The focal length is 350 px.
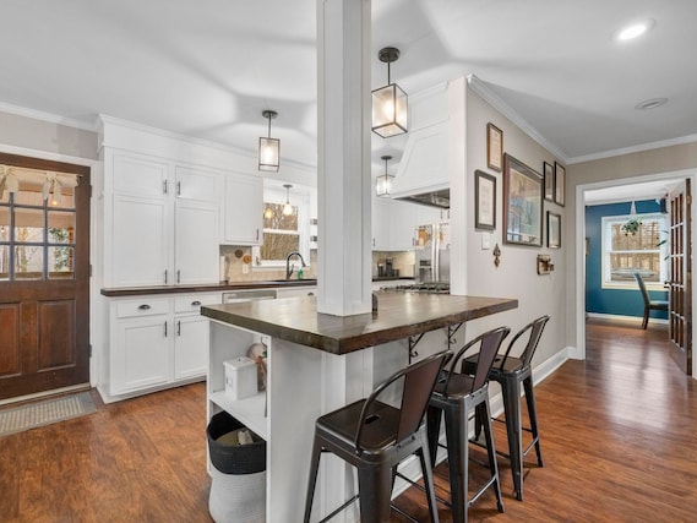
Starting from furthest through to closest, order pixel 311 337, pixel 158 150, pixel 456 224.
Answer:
pixel 158 150
pixel 456 224
pixel 311 337

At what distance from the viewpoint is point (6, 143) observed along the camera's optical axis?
296 centimetres

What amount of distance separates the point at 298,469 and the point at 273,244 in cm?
347

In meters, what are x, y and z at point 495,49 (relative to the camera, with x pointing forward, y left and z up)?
(2.15, -0.91, 1.31)

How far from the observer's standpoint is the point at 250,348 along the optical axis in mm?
1914

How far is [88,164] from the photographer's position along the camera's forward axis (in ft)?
11.0

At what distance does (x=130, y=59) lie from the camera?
231 cm

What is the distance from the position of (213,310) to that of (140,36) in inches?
68.8

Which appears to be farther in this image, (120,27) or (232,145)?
(232,145)

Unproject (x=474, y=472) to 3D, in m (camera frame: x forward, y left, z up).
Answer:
(2.04, -0.74, -1.24)

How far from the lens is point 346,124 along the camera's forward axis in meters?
1.50

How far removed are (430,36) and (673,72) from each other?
6.06ft

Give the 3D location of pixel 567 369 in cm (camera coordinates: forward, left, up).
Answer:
(393, -248, -122)

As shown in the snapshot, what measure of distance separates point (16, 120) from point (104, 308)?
5.77 ft

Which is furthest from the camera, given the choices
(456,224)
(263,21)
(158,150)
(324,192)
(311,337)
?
(158,150)

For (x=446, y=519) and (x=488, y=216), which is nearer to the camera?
(x=446, y=519)

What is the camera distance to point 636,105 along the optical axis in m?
2.92

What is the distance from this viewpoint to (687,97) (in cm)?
279

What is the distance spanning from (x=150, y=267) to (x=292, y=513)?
2.74m

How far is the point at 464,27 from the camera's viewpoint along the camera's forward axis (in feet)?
6.40

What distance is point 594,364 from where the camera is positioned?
4.11 meters

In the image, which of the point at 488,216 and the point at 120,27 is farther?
the point at 488,216

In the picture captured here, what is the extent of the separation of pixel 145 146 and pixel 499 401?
153 inches
